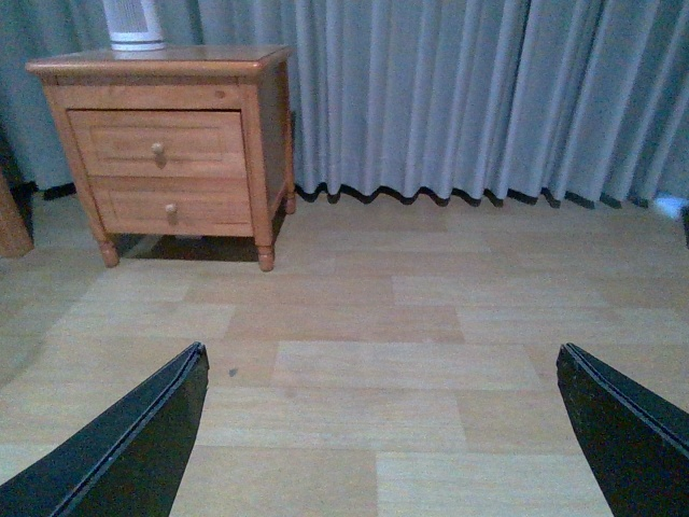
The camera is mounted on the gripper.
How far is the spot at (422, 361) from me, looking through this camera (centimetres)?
~85.1 centimetres.
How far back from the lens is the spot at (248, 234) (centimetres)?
~100.8 centimetres.
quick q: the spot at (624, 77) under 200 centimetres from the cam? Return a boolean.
True
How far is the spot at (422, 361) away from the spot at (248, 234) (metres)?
~0.489 metres.
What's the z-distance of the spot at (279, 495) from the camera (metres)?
~0.608 metres.
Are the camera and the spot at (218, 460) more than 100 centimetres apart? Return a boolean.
False
